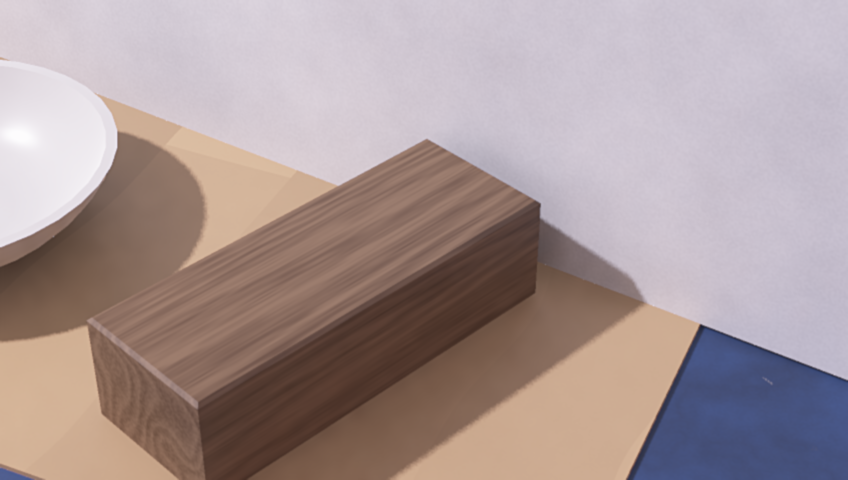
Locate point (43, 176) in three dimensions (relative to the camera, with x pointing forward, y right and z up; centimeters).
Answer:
(43.2, -10.4, 1.7)

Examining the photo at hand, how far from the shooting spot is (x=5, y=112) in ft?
1.460

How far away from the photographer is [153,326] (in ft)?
1.127

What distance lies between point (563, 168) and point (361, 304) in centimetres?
7.0

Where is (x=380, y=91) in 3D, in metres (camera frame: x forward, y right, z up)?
(0.411, -0.011, 0.039)

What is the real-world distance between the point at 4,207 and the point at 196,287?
0.307 ft

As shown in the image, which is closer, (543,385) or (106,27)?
(543,385)

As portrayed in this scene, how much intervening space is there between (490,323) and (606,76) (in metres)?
0.068

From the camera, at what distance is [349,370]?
356 mm

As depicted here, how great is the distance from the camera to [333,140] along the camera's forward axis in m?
0.430

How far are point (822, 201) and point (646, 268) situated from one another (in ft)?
0.177

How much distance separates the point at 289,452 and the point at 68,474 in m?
0.049

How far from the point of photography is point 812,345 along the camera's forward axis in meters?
0.376

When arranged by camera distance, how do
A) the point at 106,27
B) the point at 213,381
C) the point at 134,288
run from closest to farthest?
the point at 213,381 → the point at 134,288 → the point at 106,27

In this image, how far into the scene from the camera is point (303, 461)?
35.3cm

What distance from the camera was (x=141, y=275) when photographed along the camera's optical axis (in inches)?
15.97

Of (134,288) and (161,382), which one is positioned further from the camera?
(134,288)

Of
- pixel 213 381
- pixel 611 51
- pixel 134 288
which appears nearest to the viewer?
pixel 213 381

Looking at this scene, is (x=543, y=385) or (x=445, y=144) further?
(x=445, y=144)

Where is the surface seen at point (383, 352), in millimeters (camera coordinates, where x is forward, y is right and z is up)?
(363, -9, -26)

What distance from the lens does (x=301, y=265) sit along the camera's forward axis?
1.184 feet

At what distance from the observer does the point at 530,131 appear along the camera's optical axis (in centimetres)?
39.0

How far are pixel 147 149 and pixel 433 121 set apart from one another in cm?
9.4
